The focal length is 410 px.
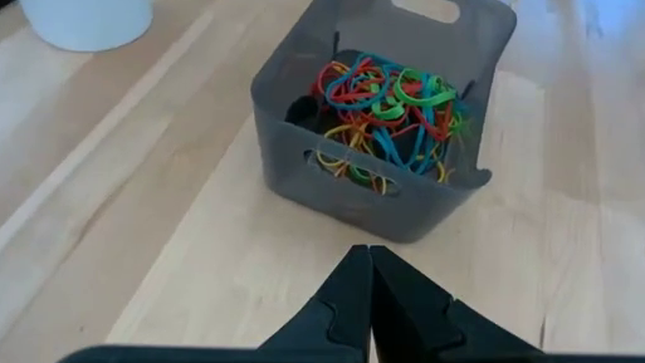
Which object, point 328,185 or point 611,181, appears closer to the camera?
point 328,185

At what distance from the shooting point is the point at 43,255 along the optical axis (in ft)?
0.763

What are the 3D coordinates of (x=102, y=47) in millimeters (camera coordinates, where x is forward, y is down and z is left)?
(333, -110, 181)

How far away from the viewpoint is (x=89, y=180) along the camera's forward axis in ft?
0.870

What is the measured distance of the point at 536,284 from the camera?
27.0 centimetres

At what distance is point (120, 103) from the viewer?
12.05 inches

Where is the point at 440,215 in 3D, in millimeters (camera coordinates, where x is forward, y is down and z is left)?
(241, 20, -70)

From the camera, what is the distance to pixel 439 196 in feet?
0.734

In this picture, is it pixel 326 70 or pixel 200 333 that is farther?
pixel 326 70

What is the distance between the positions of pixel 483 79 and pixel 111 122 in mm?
292

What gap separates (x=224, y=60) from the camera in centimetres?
34.9

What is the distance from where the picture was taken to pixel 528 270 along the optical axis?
10.83 inches

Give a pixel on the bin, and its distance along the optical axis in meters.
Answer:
(289, 138), 0.224 meters

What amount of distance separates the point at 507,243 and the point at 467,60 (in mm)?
162

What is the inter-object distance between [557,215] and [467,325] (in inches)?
11.34

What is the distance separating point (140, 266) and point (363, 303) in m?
0.204

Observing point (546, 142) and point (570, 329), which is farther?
point (546, 142)

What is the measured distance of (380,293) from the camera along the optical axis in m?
0.084
